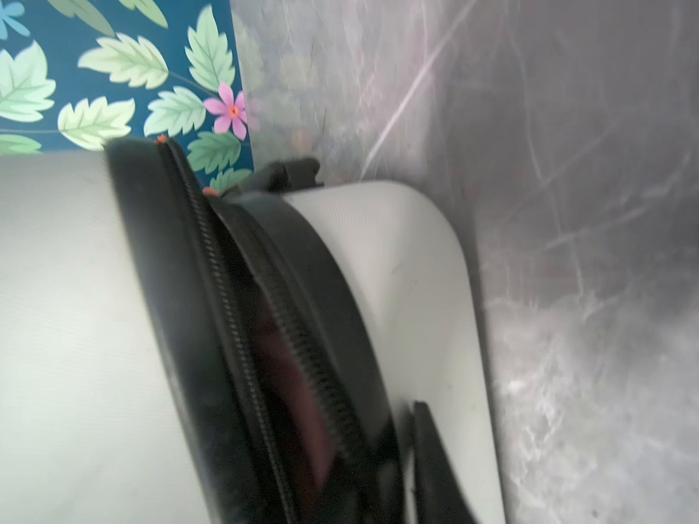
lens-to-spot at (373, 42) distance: 159 mm.
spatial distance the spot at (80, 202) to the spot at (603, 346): 169 mm.
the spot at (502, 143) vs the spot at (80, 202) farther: The spot at (502, 143).
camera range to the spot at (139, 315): 73 mm.
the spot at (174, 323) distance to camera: 70 mm.
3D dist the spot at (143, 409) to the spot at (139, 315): 19 mm.
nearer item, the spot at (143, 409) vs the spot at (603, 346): The spot at (143, 409).
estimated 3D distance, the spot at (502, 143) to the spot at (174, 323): 125 mm.
